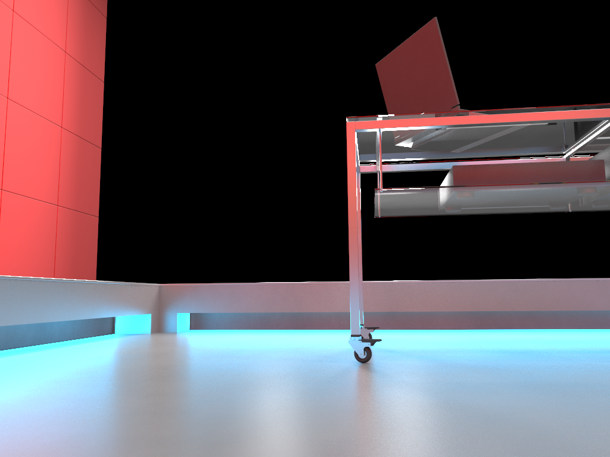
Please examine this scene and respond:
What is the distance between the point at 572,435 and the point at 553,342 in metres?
1.44

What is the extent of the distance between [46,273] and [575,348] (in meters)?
2.79

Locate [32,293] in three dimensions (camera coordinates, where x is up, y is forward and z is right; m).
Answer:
(-0.21, 1.75, -0.90)

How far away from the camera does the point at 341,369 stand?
4.30ft

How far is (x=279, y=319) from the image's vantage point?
2890mm

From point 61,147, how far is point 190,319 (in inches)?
55.1

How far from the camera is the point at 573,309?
8.26 feet

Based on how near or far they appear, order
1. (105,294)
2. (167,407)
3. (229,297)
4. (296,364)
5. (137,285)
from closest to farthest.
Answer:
(167,407) < (296,364) < (105,294) < (137,285) < (229,297)

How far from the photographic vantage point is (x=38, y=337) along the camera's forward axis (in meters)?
2.09

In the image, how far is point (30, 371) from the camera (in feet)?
4.38

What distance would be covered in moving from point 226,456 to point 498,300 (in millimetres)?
2220

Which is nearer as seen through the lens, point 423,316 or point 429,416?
point 429,416

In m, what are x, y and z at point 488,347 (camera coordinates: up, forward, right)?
(-0.41, 1.82, 0.63)

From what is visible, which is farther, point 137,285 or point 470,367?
point 137,285

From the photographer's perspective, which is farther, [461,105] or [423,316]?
[461,105]

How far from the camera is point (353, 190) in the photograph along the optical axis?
148cm

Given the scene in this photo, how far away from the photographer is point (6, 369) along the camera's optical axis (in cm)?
137

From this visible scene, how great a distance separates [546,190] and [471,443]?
1.07 meters

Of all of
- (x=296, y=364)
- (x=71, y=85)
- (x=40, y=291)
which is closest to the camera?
(x=296, y=364)

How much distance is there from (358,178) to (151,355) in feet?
3.20

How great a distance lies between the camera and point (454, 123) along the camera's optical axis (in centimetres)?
147

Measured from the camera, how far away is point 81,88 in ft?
11.7

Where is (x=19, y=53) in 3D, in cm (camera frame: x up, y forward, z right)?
(97, 294, -159)
